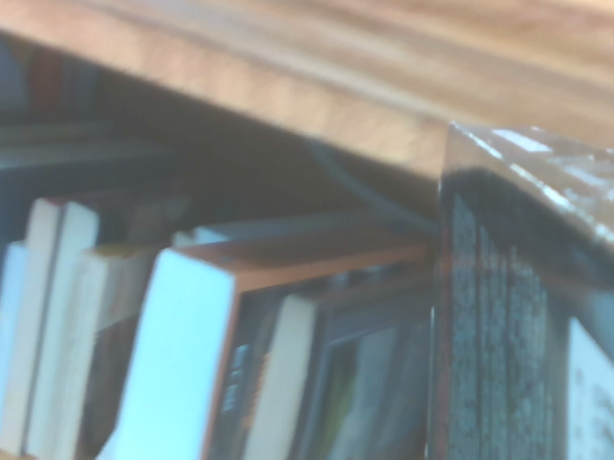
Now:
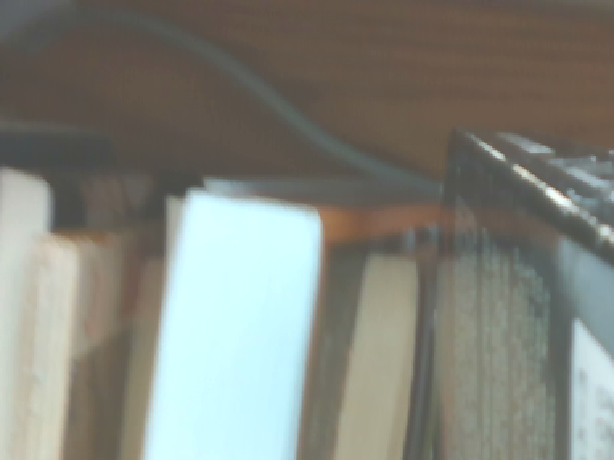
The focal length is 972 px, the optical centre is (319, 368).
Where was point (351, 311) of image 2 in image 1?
[265, 331]
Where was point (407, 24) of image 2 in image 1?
hidden
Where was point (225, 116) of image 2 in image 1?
[271, 134]
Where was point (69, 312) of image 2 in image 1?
[99, 302]
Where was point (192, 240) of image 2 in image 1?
[159, 282]
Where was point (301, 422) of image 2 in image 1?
[216, 399]
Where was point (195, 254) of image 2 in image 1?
[160, 291]
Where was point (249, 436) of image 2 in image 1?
[181, 403]
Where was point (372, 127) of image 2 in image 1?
[380, 158]
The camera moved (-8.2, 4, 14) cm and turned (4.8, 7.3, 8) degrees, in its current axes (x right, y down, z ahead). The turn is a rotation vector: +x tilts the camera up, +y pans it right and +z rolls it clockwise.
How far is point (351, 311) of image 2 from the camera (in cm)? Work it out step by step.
Match in image 1: (265, 331)
Lens distortion: small
With the camera's turn undone = (265, 331) rotated by (-4.8, -7.3, -8) degrees = (140, 429)
Disparity in x = 140 - 351 = -211 px
Pixels from centre = 140 - 319 = -179 px
Depth = (focal length * move right - pixels from centre * move ahead) / disparity = (972 * (-8.2) - (-179) * 14) / (-211) = (-7970.4 - (-2506)) / (-211) = -5464.4 / (-211) = 25.9 cm
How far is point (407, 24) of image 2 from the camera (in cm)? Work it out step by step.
Match in image 1: hidden, so can't triangulate
Estimated depth ~ 47.6 cm
